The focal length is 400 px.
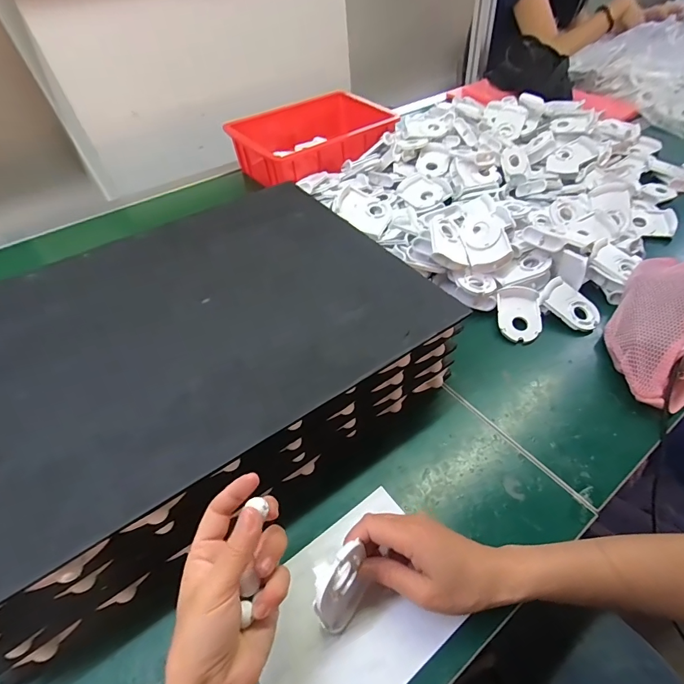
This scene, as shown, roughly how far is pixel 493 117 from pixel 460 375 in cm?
63.3

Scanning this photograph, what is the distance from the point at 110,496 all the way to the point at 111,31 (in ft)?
3.484

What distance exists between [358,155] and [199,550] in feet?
2.381

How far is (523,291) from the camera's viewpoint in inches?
21.06

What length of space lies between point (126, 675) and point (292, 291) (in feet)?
1.175

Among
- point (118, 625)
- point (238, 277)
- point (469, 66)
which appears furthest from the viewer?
point (469, 66)

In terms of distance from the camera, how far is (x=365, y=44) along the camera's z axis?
72.51 inches

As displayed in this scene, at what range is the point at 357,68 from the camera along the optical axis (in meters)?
1.907

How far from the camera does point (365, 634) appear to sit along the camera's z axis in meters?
0.298

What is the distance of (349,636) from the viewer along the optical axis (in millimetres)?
300

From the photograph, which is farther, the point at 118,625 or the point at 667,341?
the point at 667,341

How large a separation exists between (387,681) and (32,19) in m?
1.226

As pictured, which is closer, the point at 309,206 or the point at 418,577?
the point at 418,577

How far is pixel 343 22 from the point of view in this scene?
1.167 metres

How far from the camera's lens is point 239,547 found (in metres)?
0.257

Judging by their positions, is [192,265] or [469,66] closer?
[192,265]

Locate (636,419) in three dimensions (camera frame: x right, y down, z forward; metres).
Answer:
(0.329, 0.086, 0.406)

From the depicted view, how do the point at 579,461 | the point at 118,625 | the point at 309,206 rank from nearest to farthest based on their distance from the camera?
the point at 118,625 → the point at 579,461 → the point at 309,206

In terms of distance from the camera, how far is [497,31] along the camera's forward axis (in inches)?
42.72

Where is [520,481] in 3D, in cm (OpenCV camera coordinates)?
(18.3, 14.2, 37.8)

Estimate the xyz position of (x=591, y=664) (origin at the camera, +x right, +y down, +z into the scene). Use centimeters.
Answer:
(28.1, 36.4, 38.6)

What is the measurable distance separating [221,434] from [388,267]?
10.06 inches

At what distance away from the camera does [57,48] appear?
94.8cm
